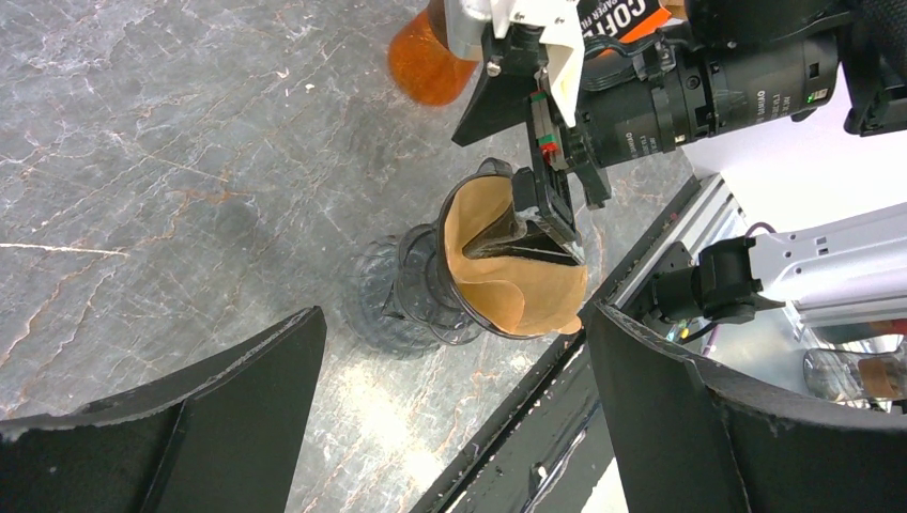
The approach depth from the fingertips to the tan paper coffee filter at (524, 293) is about 0.080 meters.
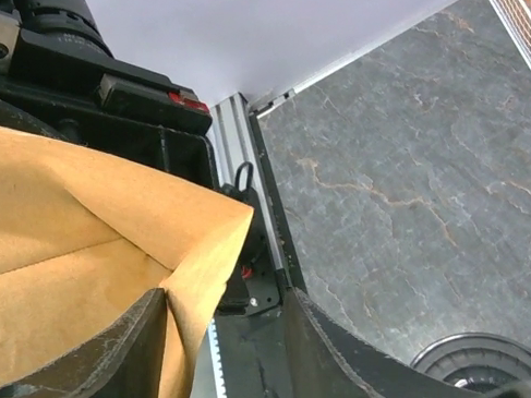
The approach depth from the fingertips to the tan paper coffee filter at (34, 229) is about 0.025 meters.
